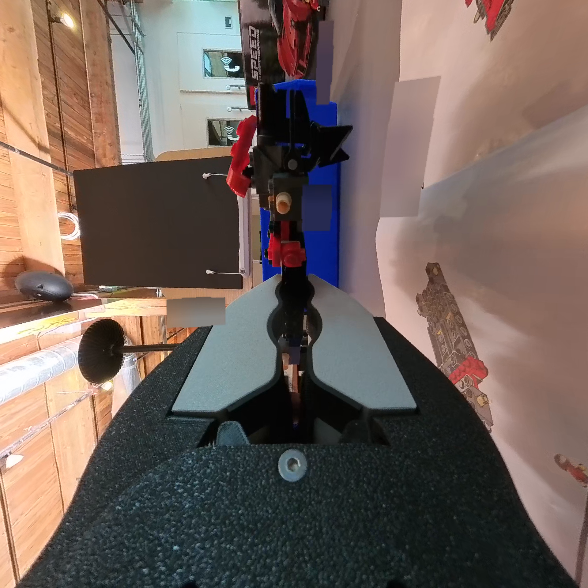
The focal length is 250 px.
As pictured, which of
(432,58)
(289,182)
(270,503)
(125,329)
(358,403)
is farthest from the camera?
(125,329)

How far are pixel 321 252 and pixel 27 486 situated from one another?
4137mm

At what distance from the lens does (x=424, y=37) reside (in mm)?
135

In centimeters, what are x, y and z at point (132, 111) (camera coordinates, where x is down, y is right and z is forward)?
(-289.3, -255.9, 390.0)

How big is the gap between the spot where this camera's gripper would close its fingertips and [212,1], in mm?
6198

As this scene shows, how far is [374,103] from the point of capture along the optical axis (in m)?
0.211

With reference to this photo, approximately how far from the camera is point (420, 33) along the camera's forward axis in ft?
0.456

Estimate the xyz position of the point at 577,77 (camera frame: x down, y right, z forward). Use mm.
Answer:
(-59, 77, 67)

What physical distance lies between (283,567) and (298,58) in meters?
0.627

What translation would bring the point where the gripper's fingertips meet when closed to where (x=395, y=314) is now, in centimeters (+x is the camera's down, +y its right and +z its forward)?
(2.2, 6.9, 2.3)

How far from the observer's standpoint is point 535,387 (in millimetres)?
78

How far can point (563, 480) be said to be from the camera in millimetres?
71

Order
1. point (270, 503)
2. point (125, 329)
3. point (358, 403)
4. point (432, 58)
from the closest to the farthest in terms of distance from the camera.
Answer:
point (270, 503)
point (358, 403)
point (432, 58)
point (125, 329)

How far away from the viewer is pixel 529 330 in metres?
0.078

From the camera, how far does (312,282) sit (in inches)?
4.58

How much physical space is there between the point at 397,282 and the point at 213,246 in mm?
482

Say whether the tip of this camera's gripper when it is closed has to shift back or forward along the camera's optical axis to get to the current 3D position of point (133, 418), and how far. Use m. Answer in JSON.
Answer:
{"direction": "back", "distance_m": 0.082}

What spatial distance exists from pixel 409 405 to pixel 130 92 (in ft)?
18.412

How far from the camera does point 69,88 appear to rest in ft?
10.526

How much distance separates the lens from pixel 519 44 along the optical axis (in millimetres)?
82

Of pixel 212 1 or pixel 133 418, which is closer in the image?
pixel 133 418

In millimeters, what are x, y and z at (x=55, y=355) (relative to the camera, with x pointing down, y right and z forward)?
(522, -2036, 2107)

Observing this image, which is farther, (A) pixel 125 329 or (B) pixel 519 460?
(A) pixel 125 329

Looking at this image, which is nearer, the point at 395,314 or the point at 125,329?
the point at 395,314

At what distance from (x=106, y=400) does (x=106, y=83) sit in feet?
14.970

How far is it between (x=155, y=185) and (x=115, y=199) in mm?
118

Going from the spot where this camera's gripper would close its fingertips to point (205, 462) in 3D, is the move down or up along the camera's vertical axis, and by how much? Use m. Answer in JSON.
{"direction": "down", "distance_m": 0.043}
